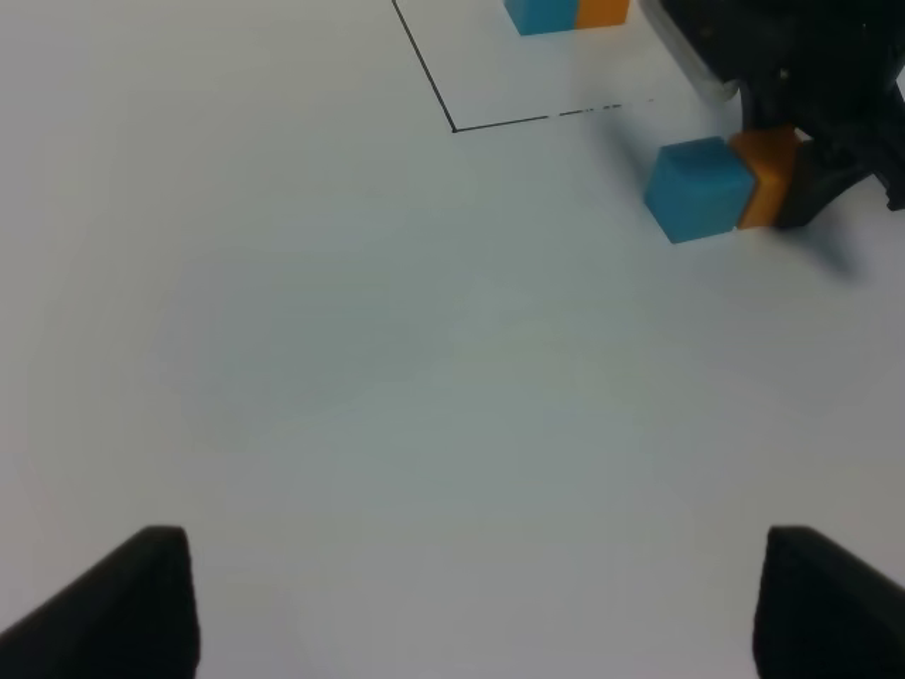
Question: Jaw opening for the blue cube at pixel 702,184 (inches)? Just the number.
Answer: 2

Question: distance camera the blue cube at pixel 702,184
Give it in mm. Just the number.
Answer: 436

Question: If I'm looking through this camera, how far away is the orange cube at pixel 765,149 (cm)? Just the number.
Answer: 45

